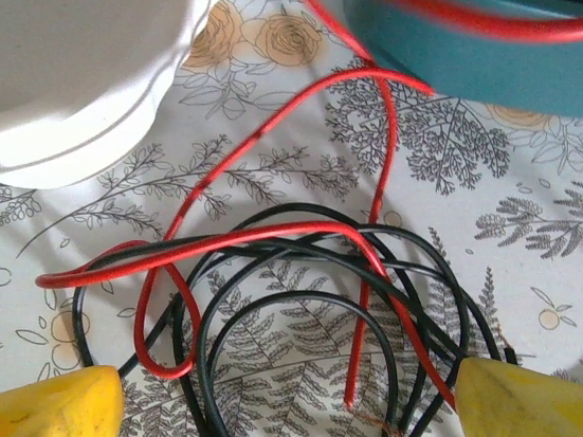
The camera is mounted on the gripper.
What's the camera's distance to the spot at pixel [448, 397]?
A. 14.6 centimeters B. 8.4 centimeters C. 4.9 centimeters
A.

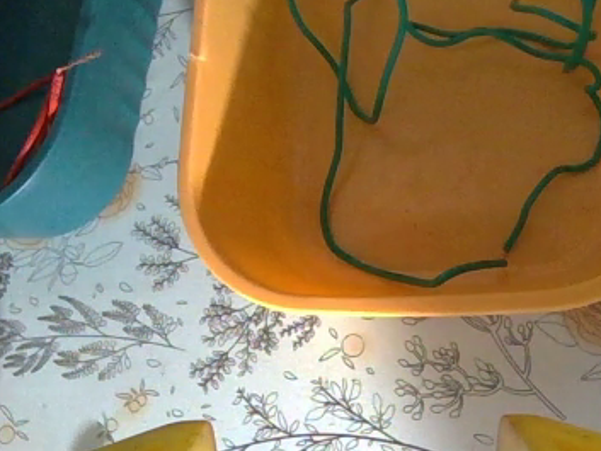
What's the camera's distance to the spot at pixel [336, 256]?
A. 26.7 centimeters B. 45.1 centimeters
A.

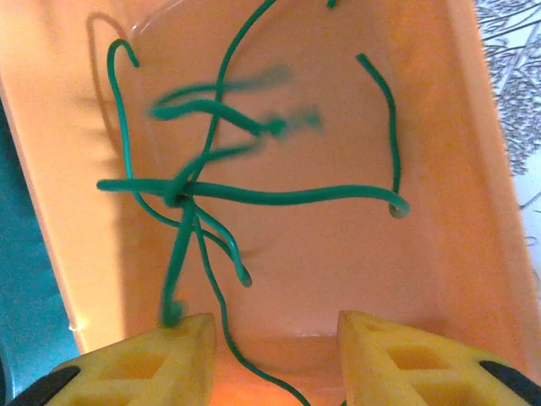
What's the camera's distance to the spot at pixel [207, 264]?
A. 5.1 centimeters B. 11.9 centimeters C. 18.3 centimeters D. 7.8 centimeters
C.

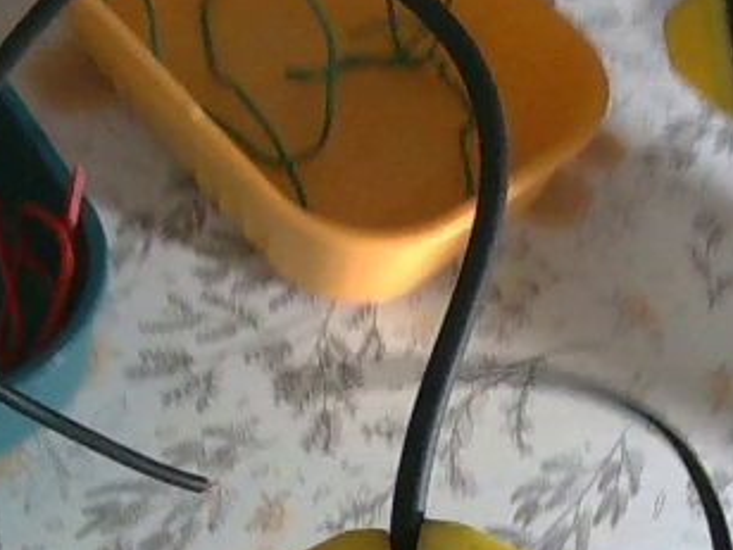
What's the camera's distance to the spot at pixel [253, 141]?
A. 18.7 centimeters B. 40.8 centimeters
B.

